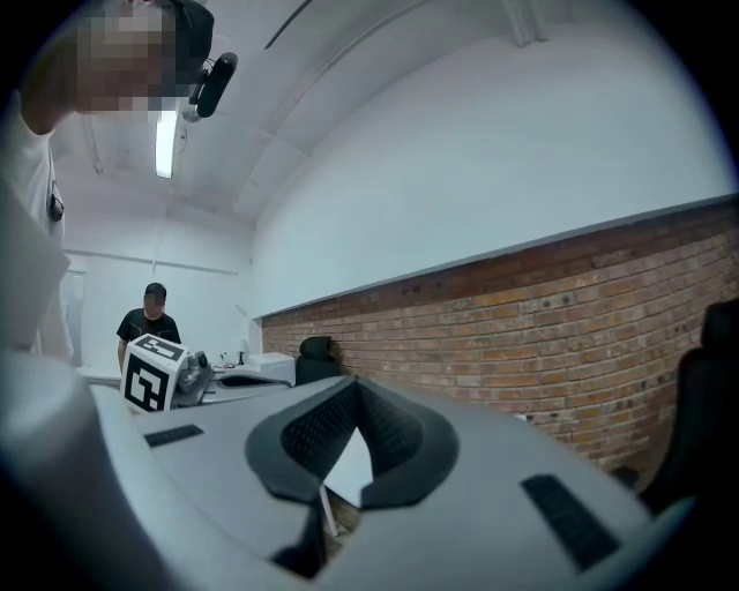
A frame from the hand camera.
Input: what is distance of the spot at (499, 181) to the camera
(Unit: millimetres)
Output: Depth: 517 millimetres.
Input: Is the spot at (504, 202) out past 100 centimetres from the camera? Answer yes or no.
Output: no
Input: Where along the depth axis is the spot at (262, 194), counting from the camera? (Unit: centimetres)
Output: I'd estimate 199.3 centimetres.
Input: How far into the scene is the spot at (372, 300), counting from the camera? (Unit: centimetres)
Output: Looks like 104.6 centimetres.
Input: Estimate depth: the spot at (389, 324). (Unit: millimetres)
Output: Somewhere near 955 millimetres.
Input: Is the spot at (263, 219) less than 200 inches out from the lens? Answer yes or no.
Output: yes
